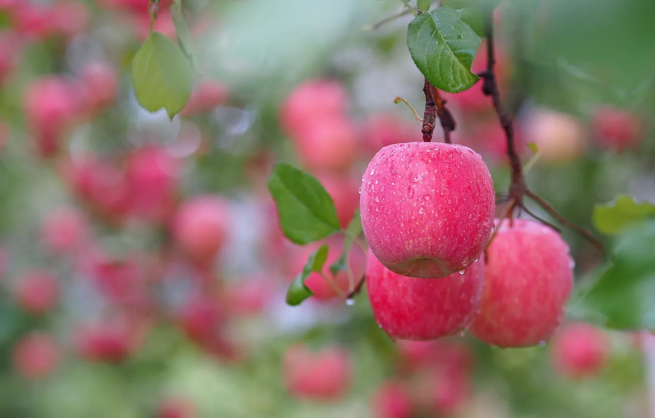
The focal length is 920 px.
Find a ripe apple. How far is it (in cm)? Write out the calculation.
Position in the image: (426, 208)
Edges: (424, 142), (430, 277)
Apparent size = sqrt((430 - 424)^2 + (277 - 142)^2) = 135 px
Physical size ≈ 7.6 cm
Distance = focal length * physical size / apparent size = 920 * 7.6 / 135 = 51.8 cm
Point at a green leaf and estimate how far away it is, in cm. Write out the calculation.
Position in the image: (161, 75)
Edges: (153, 32), (171, 118)
Apparent size = sqrt((171 - 153)^2 + (118 - 32)^2) = 88 px
Physical size ≈ 5.6 cm
Distance = focal length * physical size / apparent size = 920 * 5.6 / 88 = 58.5 cm
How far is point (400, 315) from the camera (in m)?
0.590
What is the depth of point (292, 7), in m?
0.369
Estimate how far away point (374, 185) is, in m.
0.523
